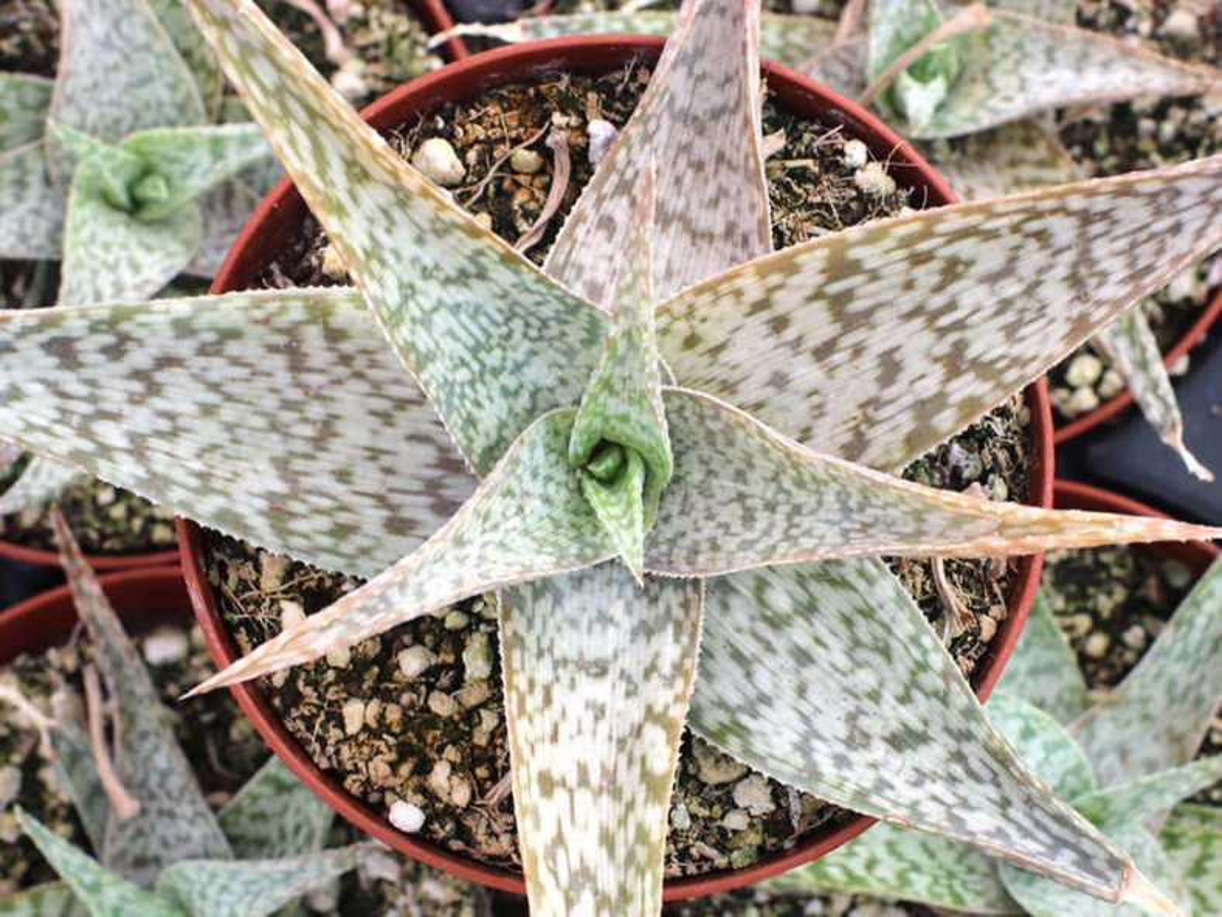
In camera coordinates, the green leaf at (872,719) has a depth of 19 centimetres.
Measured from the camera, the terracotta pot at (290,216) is 22 centimetres away.
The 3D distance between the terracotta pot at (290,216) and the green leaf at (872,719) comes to 9 centimetres.
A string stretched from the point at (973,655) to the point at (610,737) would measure 5 centimetres.
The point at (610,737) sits 18 centimetres from the camera.
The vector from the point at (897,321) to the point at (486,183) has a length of 6 centimetres.
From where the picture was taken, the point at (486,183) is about 22 centimetres away.
